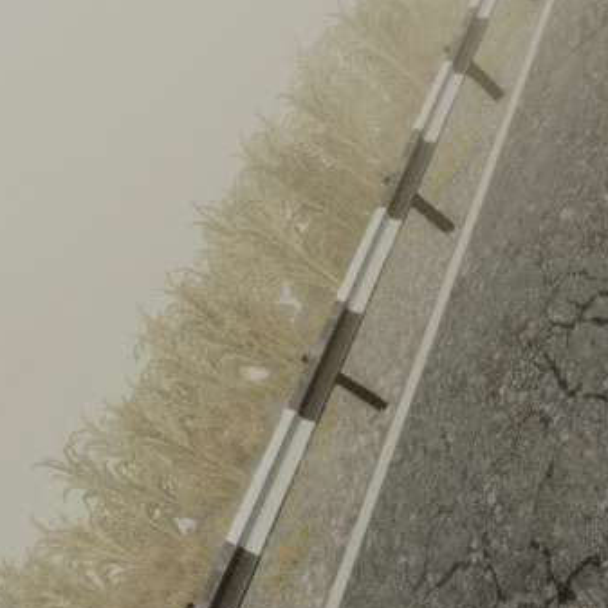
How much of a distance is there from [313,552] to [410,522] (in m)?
1.33

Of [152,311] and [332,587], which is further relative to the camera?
[152,311]

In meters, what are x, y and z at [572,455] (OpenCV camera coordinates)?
(1.46, 0.81, 3.21)

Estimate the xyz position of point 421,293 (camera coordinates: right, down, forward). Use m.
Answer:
(1.18, -0.13, 5.80)

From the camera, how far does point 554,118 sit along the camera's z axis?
5.18 m

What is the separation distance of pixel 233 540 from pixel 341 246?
175 inches

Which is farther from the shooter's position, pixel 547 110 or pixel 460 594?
pixel 547 110

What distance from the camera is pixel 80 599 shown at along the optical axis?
24.8 feet

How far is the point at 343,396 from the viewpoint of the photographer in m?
5.99

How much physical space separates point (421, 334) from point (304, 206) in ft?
9.38

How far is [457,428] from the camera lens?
13.5ft

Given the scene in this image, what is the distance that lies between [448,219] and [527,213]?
1.47 m

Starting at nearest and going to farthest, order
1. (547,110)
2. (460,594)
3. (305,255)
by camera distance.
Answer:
(460,594)
(547,110)
(305,255)

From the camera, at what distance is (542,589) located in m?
2.97

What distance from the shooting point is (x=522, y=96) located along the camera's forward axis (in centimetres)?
598

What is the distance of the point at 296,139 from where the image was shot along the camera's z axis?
1199cm

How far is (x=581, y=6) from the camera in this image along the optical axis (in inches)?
233

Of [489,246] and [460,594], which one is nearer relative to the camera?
[460,594]

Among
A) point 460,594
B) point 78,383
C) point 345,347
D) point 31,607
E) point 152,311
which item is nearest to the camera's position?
point 460,594

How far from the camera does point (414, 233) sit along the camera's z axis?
21.9 feet

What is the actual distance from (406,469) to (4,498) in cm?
2617
